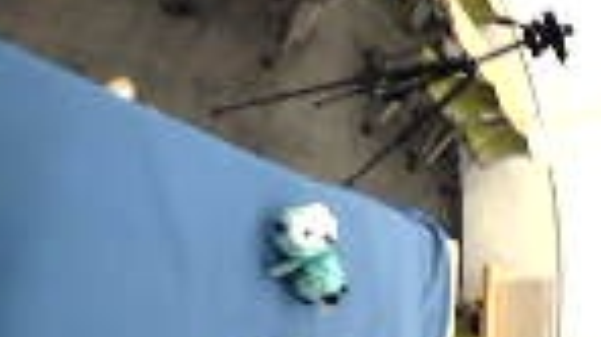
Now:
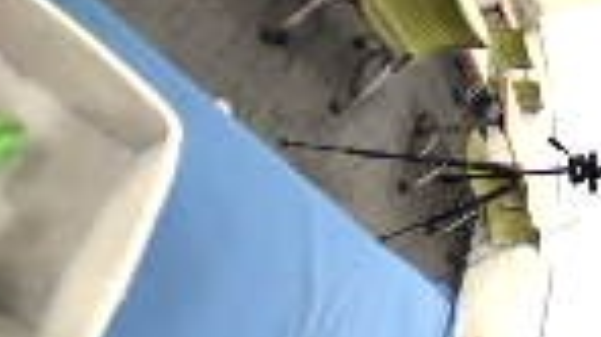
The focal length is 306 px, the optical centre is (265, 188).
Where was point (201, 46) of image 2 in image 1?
[106, 36]
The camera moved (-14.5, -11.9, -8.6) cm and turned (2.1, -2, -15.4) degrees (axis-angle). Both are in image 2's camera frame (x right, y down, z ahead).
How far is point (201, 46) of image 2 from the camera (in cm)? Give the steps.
In image 1: (106, 36)
Lens distortion: too large to triangulate
Depth ~ 114.4 cm
